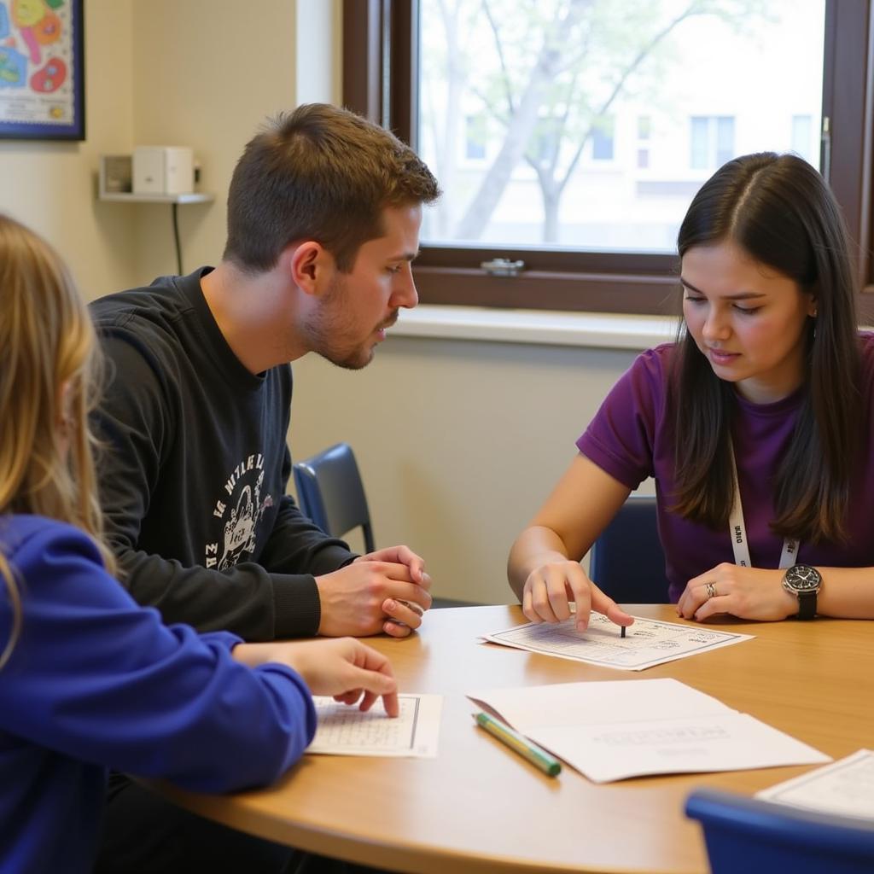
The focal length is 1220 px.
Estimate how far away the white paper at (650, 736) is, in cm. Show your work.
Edge pixels: (472, 695), (829, 758)
Physical size across the view ≈ 37.8 cm
Size in pixels = √((829 − 472)² + (758 − 695)²) = 363 px
Distance from the camera = focal length × physical size / size in pixels = 1220 × 37.8 / 363 = 127.0 cm
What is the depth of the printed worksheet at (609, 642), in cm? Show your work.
Edge pixels: (482, 636), (751, 636)
Physical size across the view ≈ 35.1 cm
Size in pixels = 751 − 482 = 269 px
Distance from the camera = focal length × physical size / size in pixels = 1220 × 35.1 / 269 = 159.2 cm
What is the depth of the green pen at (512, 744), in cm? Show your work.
Edge pixels: (475, 713), (560, 773)
Physical size across the view ≈ 10.3 cm
Size in pixels = √((560 − 475)² + (773 − 713)²) = 104 px
Distance from the camera = focal length × physical size / size in pixels = 1220 × 10.3 / 104 = 120.8 cm
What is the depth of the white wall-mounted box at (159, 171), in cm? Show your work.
Edge pixels: (132, 171), (194, 171)
Physical size across the view ≈ 16.4 cm
Size in pixels = 194 − 132 = 62 px
Distance from the camera = focal length × physical size / size in pixels = 1220 × 16.4 / 62 = 322.7 cm
